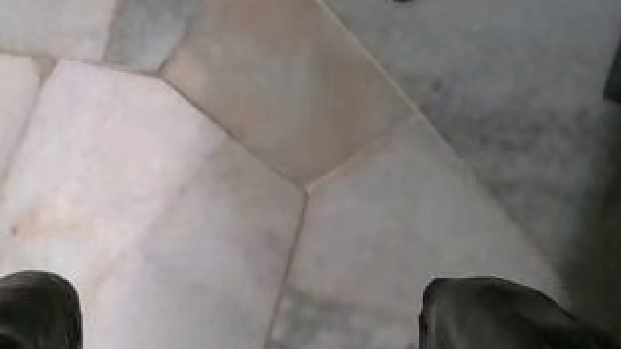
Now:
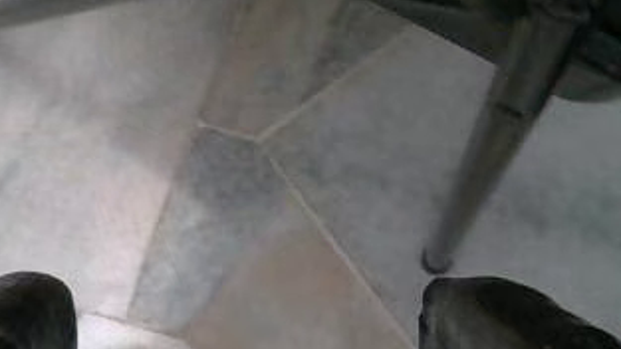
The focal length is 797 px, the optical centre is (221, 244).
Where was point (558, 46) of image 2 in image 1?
out of view
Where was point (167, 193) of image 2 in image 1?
out of view
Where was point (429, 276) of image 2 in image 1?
[397, 5]
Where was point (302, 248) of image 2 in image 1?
out of view
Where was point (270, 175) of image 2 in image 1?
out of view
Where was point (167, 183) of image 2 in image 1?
out of view
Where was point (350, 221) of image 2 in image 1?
out of view
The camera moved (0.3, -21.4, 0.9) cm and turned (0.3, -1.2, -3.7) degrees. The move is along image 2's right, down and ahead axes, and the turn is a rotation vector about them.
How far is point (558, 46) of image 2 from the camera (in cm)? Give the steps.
In image 1: out of view, so can't triangulate
Depth ≈ 26.1 cm
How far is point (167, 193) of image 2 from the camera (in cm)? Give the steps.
In image 1: out of view, so can't triangulate
Depth ≈ 65.8 cm
